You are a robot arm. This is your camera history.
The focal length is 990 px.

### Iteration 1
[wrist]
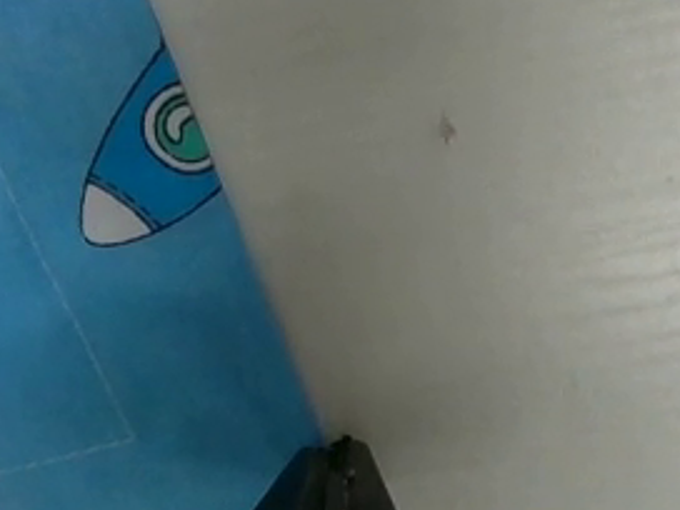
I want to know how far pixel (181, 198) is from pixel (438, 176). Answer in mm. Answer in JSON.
{"value_mm": 34}
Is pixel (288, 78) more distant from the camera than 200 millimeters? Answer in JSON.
{"value": false}
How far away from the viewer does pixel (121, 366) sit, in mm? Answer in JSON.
{"value_mm": 145}

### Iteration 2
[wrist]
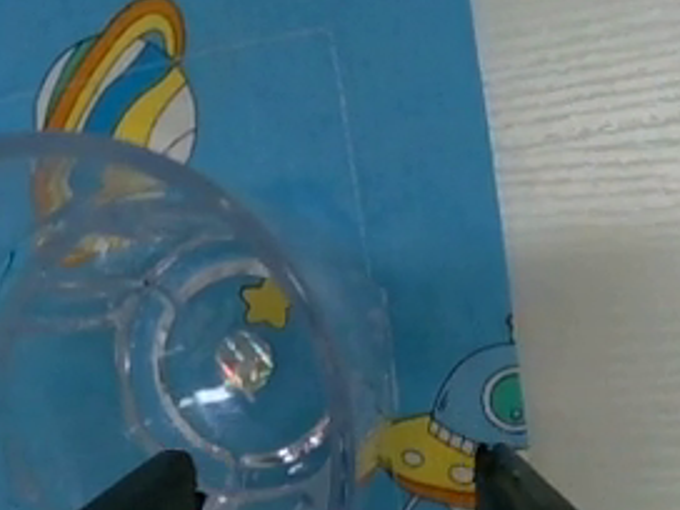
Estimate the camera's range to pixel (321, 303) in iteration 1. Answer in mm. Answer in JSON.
{"value_mm": 138}

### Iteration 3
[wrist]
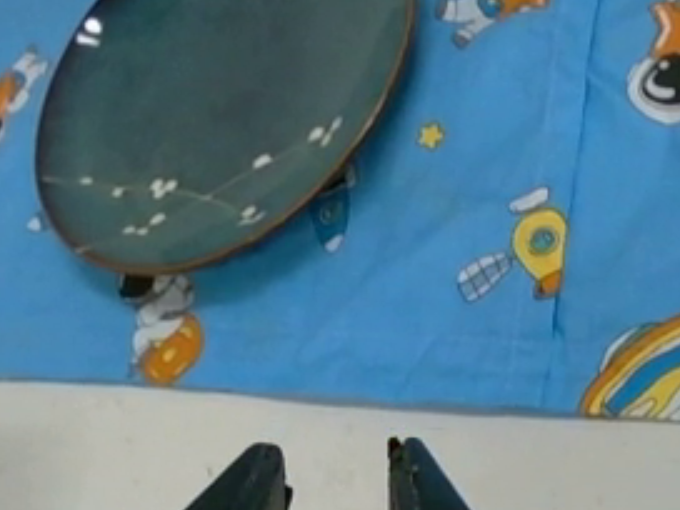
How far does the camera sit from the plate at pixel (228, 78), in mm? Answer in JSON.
{"value_mm": 494}
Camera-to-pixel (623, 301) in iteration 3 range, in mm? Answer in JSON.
{"value_mm": 348}
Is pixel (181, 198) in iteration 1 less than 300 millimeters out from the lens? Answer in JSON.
{"value": true}
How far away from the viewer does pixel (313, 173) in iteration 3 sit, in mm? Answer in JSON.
{"value_mm": 423}
